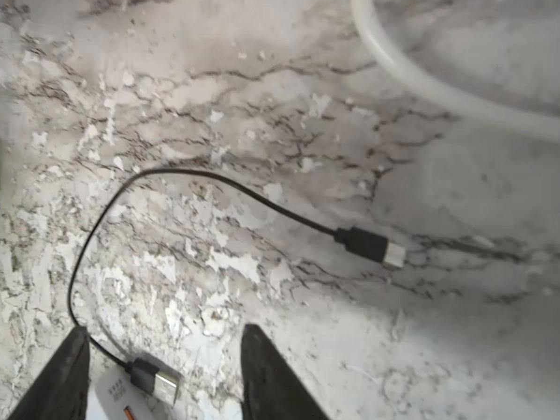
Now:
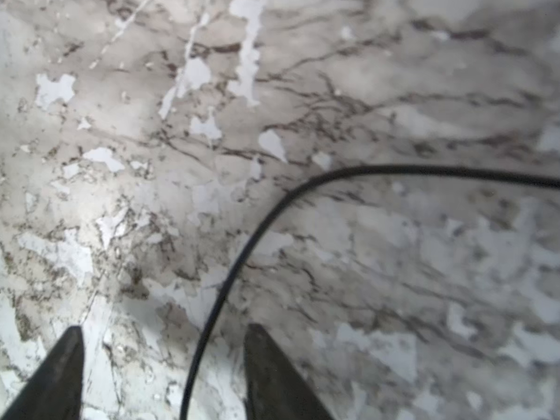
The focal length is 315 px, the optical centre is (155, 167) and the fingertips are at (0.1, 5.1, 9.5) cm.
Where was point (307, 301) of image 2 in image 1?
[131, 240]
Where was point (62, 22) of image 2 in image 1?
[44, 109]
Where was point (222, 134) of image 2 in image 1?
[100, 158]
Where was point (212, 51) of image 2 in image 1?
[97, 121]
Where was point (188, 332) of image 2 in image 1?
[84, 261]
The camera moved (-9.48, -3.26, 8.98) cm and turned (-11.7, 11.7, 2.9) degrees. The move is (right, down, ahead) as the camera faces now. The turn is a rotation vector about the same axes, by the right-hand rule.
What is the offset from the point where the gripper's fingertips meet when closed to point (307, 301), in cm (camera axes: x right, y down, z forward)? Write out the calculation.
Match in image 1: (131, 240)
Lens distortion: small
With the camera's turn undone = (131, 240) rotated by (11.7, -11.7, -2.9) degrees = (68, 178)
Parallax in x = 68 - 307 = -239 px
Pixels from centre = 68 - 155 = -87 px
Depth = (focal length × move right - pixels from centre × move ahead) / parallax = (315 × (-9.48) - (-87) × 8.98) / (-239) = (-2986.2 - (-781.26)) / (-239) = -2204.94 / (-239) = 9.2 cm
Right of the camera ≈ 4.4 cm
Down from the camera ≈ 3.7 cm
Offset = (right, down, depth) - fingertips = (4.4, 3.7, 9.2) - (0.1, 5.1, 9.5) = (4.3, -1.4, -0.3) cm
Would the fingertips close on that exact spot? maybe
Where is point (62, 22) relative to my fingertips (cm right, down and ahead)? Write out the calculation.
Match in image 1: (44, 109)
Lens distortion: small
With the camera's turn undone = (44, 109) rotated by (11.7, -11.7, -2.9) degrees = (-51, 37)
Parallax in x = -51 - 62 = -113 px
Pixels from centre = -51 - 155 = -206 px
Depth = (focal length × move right - pixels from centre × move ahead) / parallax = (315 × (-9.48) - (-206) × 8.98) / (-113) = (-2986.2 - (-1849.88)) / (-113) = -1136.32 / (-113) = 10.1 cm
Right of the camera ≈ -3.0 cm
Down from the camera ≈ -4.3 cm
Offset = (right, down, depth) - fingertips = (-3.0, -4.3, 10.1) - (0.1, 5.1, 9.5) = (-3.1, -9.4, 0.6) cm
Would the fingertips close on that exact spot? no
